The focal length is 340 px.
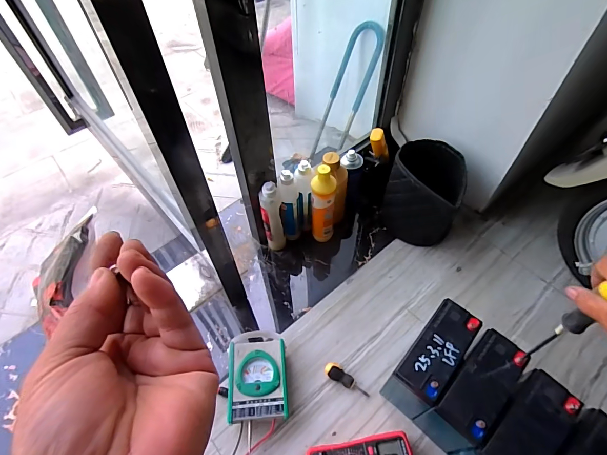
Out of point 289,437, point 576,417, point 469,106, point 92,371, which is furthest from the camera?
point 469,106

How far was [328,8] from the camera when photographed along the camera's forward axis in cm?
106.9

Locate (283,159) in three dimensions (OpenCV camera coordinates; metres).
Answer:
(-0.064, -0.217, 1.094)

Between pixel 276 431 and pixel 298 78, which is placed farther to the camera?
pixel 298 78

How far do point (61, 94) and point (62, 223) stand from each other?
41.4 centimetres

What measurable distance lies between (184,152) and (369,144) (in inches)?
24.08

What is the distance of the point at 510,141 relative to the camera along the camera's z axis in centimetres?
78.0

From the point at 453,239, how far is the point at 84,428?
0.914 m

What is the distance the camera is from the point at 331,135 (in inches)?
44.59

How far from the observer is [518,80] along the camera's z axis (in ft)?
2.324

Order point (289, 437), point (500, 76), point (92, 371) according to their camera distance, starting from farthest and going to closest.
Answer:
point (500, 76), point (289, 437), point (92, 371)

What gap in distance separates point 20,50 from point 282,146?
0.789 metres

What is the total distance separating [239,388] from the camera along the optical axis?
0.635m

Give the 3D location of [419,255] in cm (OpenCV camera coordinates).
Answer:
(29.6, 7.2, 87.7)

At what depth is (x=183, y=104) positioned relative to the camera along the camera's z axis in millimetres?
1512

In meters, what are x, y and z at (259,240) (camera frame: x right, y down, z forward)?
(-0.116, 0.033, 0.904)

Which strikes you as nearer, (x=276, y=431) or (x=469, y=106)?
(x=276, y=431)

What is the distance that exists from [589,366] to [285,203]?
2.362 ft

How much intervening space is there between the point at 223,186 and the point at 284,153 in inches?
8.77

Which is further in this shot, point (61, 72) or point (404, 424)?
point (61, 72)

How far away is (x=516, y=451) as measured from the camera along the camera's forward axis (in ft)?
1.611

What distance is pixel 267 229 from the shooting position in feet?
2.743

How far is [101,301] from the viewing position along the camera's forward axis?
0.175 meters
